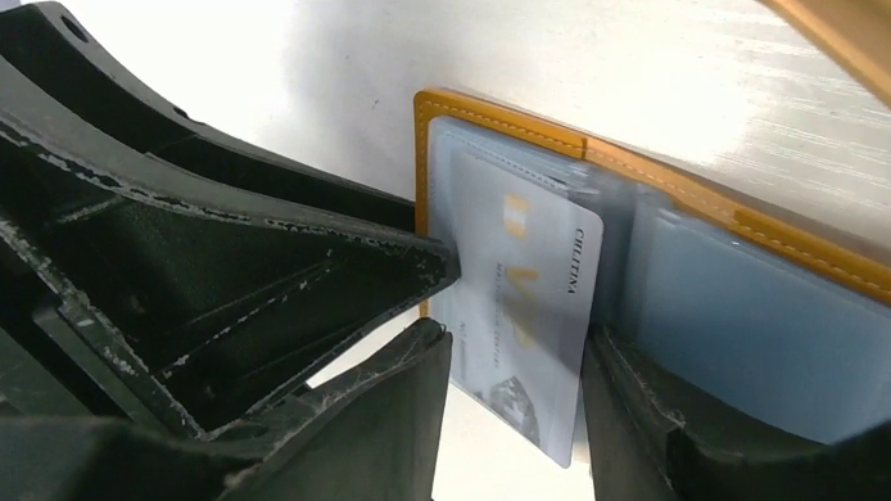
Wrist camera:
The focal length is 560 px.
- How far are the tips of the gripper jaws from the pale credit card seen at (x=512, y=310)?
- The fingertips are 1.2 centimeters from the pale credit card seen at (x=512, y=310).
